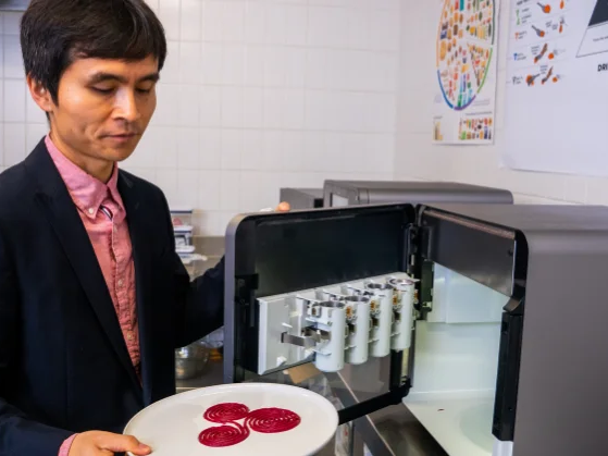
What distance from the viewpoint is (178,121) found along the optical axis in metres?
2.74

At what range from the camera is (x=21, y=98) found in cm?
271

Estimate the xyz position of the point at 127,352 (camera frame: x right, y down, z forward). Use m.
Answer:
(-0.26, 0.18, 1.03)

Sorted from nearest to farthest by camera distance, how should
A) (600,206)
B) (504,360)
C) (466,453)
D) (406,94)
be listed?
(504,360) → (466,453) → (600,206) → (406,94)

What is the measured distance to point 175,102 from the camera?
2.73 metres

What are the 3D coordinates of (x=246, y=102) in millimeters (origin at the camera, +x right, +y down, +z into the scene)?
(-229, -499, 2761)

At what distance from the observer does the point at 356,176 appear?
2.85 m

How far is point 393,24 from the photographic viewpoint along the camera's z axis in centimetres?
280

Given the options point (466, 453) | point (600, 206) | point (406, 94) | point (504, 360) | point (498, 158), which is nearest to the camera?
point (504, 360)

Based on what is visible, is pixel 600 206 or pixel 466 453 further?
pixel 600 206

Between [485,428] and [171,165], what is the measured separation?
1.95 meters

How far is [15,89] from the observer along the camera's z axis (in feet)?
8.86

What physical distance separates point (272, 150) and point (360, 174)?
0.38 meters

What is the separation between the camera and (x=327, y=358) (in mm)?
970

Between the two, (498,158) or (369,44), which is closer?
(498,158)

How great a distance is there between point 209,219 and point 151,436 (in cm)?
207

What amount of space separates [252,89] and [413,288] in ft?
6.04

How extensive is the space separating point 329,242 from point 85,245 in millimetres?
346

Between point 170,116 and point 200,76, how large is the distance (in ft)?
0.65

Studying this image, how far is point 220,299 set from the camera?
1230mm

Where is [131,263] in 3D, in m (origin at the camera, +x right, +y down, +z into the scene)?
(-0.27, 0.06, 1.10)

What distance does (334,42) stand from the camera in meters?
2.78

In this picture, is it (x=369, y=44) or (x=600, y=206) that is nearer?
(x=600, y=206)
